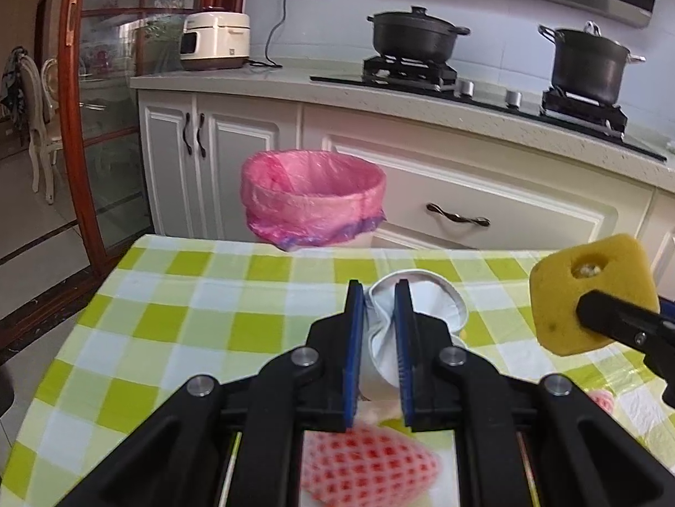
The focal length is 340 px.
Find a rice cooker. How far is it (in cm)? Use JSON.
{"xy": [216, 36], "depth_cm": 102.0}
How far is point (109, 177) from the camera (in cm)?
107.5
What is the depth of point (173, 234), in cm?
113.1
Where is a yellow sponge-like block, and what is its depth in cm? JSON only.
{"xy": [612, 264], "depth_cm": 14.1}
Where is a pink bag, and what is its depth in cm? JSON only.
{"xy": [299, 196], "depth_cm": 46.4}
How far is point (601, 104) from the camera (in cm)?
66.0
